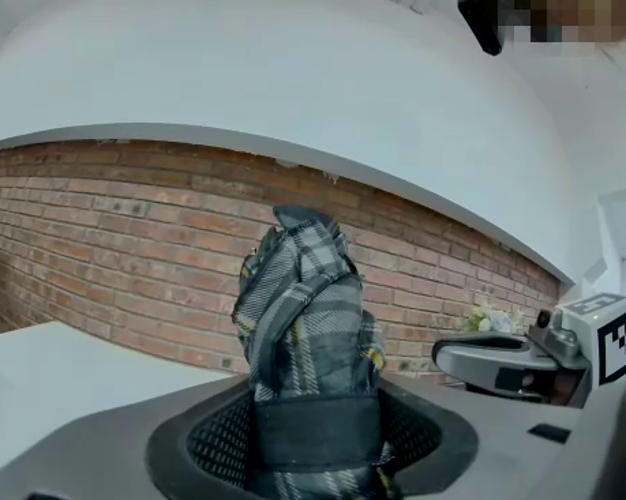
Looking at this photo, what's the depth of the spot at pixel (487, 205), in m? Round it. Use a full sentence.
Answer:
The range from the camera to the spot at pixel (487, 205) is 0.66 m.
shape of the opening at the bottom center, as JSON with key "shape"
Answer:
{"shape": "oval"}
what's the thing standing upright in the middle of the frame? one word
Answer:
Umbrella
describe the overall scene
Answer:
A folded plaid umbrella stands in a dark oval opening in the foreground, with a white surface to the left. Behind it is a red brick wall with a plain pale area above. On the right there's a grey gripper-like mechanism, a black-and-white marker and some pale flowers.
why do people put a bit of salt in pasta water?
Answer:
It seasons the pasta as it cooks.
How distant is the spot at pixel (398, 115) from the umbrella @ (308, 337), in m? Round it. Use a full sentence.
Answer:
distance from the umbrella @ (308, 337) to the spot at pixel (398, 115) is roughly 0.79 m
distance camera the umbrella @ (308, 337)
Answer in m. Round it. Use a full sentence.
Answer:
The range from the camera to the umbrella @ (308, 337) is 0.08 m.
